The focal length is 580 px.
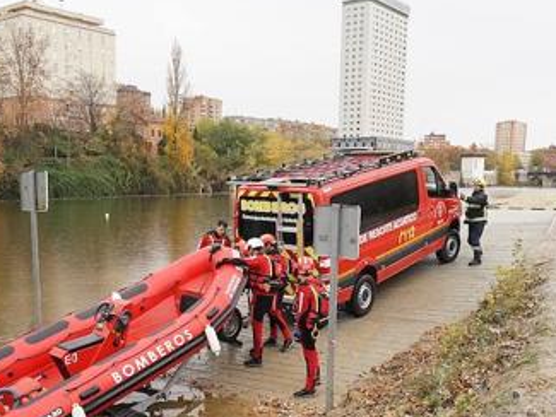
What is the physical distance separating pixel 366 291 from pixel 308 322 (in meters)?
3.40

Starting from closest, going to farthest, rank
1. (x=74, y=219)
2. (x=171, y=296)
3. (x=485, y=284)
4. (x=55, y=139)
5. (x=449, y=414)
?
(x=449, y=414), (x=171, y=296), (x=485, y=284), (x=74, y=219), (x=55, y=139)

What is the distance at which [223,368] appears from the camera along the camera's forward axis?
7.80 metres

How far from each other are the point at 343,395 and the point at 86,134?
54.5 meters

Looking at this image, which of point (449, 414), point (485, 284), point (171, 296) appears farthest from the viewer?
point (485, 284)

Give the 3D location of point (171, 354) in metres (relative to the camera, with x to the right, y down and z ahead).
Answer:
(-1.12, 1.57, 6.24)

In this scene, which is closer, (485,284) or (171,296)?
(171,296)

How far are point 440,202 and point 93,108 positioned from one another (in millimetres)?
53409

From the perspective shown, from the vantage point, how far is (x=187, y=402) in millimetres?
6763

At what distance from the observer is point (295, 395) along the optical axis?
21.9ft

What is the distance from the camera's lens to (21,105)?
5157 centimetres

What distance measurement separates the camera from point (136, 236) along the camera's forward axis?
77.0 feet

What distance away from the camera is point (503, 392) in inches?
187

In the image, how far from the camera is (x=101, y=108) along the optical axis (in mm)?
61864

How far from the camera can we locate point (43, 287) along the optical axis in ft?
43.0

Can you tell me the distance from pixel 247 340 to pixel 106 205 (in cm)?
3519

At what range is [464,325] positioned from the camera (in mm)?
8318

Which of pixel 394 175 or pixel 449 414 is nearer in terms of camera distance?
pixel 449 414

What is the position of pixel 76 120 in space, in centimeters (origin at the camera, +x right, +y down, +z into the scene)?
(-1986, -867, 5923)

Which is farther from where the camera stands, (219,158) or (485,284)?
(219,158)

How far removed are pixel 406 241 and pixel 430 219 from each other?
131cm

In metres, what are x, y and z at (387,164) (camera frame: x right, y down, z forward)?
(2.08, -0.82, 10.84)

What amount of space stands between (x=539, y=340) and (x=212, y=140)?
65.3m
